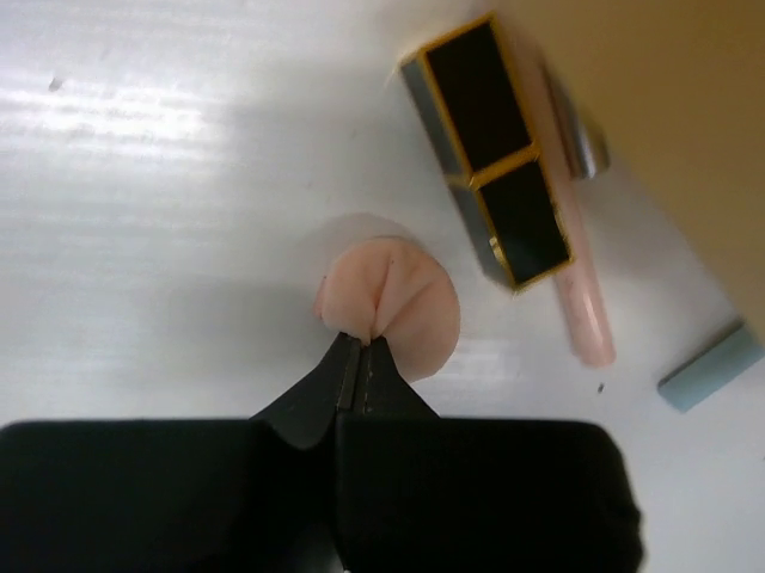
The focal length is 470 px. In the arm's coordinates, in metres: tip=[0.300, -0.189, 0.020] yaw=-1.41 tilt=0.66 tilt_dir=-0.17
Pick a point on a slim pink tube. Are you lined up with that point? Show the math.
Slim pink tube: at (577, 285)
Where the gripper would land if lowered straight down: (359, 335)
Gap right in the picture ≈ 0.074 m
Gap up in the picture ≈ 0.015 m
Picture right, in the arm's axes = (cos(yaw), sin(yaw)) = (cos(-1.41), sin(-1.41)) = (0.160, -0.987)
Picture up, in the arm's axes = (-sin(yaw), cos(yaw)) = (0.987, 0.160)
Move = gap right × picture right + gap up × picture up = 0.074 × (0.160, -0.987) + 0.015 × (0.987, 0.160) = (0.027, -0.071) m
New position = tip + move = (0.300, -0.189) + (0.027, -0.071) = (0.327, -0.260) m
Length of the move = √(0.027² + (-0.071)²) = 0.076 m
Lined up (within 0.02 m)? 0.076 ≥ 0.02, so no
